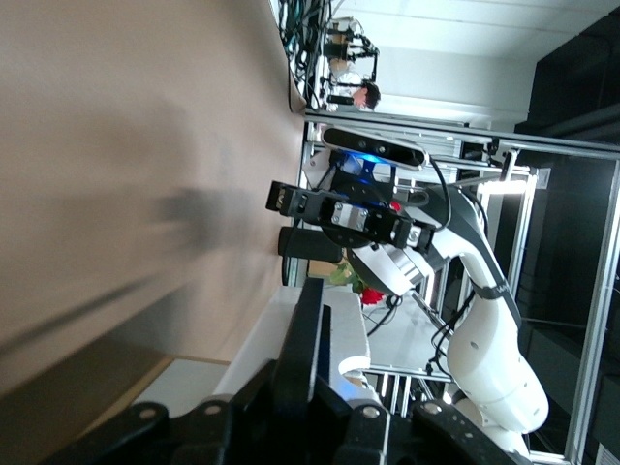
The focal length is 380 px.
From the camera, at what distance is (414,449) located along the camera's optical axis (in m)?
0.097

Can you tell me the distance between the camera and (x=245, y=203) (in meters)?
0.693

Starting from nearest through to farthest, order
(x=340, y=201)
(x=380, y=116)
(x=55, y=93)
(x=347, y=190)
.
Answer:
(x=55, y=93) → (x=340, y=201) → (x=347, y=190) → (x=380, y=116)

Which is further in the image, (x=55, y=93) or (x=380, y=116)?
(x=380, y=116)

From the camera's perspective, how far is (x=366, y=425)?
0.342 feet

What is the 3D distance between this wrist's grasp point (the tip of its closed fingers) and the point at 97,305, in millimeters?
180

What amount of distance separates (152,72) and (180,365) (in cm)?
28.0

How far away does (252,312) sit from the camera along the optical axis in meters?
0.900

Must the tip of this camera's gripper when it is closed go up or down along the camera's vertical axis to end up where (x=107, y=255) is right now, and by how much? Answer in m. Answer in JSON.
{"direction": "up", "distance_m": 0.049}

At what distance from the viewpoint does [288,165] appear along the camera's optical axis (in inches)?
46.69

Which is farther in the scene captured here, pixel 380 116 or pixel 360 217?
pixel 380 116

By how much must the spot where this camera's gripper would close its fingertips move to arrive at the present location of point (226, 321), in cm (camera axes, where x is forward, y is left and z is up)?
(48.6, 14.0, -8.4)

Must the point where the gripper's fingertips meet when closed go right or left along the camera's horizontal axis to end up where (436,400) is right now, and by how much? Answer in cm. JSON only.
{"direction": "right", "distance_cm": 4.7}

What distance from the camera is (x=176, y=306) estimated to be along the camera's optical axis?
421mm

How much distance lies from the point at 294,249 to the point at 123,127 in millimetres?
926

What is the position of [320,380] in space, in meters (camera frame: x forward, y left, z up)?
(0.139, -0.003, -0.053)

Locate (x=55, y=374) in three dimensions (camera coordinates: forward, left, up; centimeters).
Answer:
(23.5, 16.2, -8.7)

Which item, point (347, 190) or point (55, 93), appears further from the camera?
point (347, 190)

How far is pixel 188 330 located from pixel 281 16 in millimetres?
685

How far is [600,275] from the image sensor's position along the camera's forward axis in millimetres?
1426

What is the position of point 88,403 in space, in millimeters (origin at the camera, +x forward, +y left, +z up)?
(273, 165, -122)

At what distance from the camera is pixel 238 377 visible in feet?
0.534

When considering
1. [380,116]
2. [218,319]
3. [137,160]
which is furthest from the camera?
[380,116]

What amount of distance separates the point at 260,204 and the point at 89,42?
605mm

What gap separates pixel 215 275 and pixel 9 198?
38.2cm

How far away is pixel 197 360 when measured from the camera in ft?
1.312

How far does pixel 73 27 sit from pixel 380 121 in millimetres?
1277
